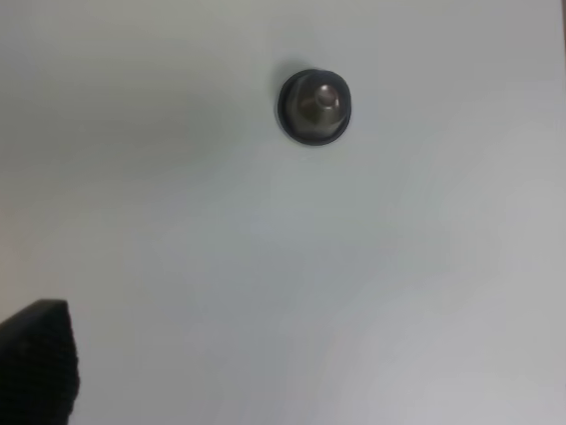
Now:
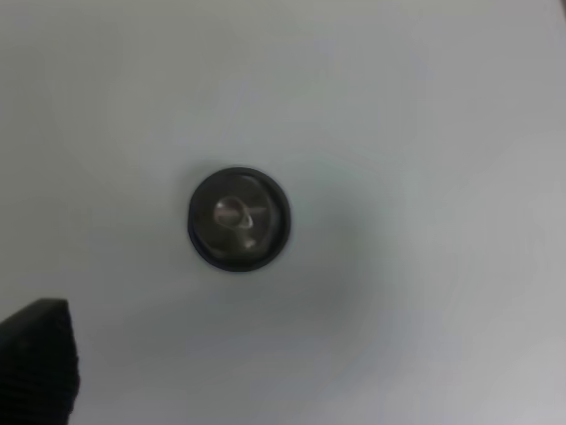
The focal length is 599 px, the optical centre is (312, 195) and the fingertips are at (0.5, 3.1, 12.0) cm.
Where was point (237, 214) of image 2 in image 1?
[333, 98]
